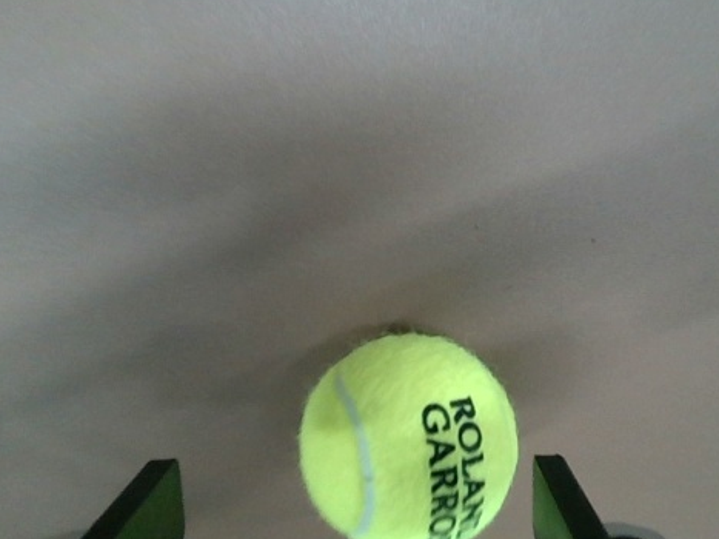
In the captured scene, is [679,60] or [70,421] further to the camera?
[70,421]

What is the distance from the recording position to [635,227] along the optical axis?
19.8 centimetres

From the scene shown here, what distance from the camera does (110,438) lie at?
0.23 m

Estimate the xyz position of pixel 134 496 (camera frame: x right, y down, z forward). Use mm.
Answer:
(-49, 49, 134)

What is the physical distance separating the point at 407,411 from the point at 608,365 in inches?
3.58

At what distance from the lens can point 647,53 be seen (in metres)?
0.18

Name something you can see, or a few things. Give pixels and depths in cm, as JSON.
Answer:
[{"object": "ball", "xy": [410, 444], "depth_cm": 16.9}]

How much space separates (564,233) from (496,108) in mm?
49

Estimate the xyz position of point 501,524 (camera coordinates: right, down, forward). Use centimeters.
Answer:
(5.9, 10.5, 24.5)

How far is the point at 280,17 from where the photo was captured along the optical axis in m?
0.18

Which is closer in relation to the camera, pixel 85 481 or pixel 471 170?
pixel 471 170

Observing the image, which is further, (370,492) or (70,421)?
(70,421)

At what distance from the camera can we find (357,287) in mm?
207

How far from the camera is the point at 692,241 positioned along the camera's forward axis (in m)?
0.20

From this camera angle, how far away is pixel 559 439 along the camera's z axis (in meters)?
0.23

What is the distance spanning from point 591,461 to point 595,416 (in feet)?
0.07

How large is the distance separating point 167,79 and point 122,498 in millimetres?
118

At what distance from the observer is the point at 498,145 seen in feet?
0.62
